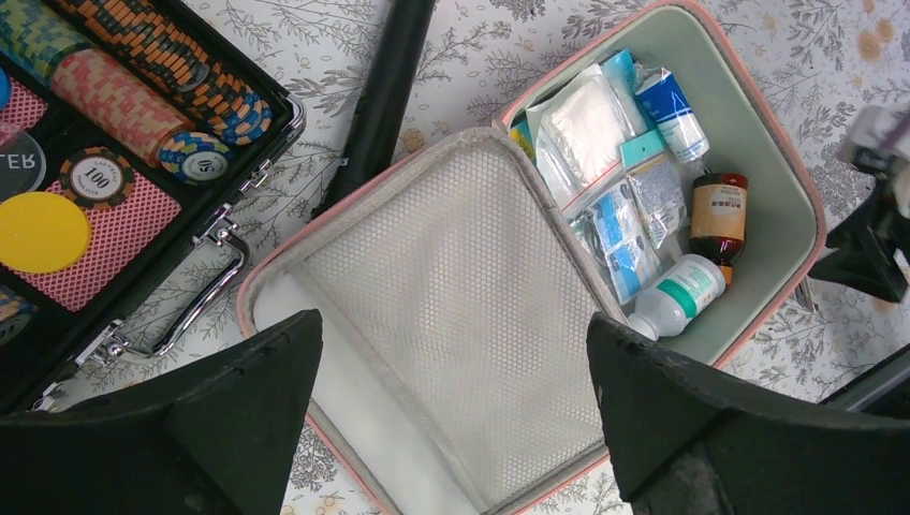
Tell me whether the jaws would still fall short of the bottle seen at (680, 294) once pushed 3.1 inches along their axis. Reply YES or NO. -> YES.
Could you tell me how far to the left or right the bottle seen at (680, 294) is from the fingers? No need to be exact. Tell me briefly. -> Measured left/right from the fingertips, the bottle seen at (680, 294) sits 7 inches to the right.
